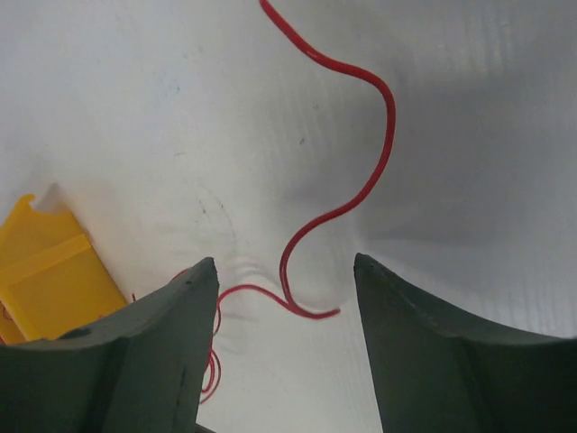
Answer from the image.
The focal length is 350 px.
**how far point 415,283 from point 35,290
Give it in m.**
approximately 0.286 m

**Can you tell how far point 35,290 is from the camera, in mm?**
approximately 277 mm

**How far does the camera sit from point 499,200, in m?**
approximately 0.121 m

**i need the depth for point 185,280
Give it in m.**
approximately 0.114 m

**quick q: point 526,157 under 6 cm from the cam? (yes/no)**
no

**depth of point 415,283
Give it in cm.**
approximately 15.3 cm

